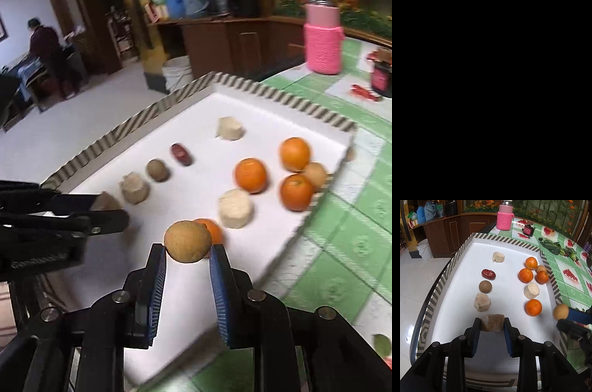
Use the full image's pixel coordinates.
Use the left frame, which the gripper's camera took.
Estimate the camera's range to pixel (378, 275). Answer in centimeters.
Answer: 14.4 cm
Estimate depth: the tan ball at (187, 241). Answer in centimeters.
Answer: 12.3 cm
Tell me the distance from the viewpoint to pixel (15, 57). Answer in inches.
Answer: 112.4 in
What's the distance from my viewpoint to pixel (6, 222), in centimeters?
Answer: 10.6 cm
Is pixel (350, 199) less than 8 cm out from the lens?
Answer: no
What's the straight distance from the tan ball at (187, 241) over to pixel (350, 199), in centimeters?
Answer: 17.3 cm
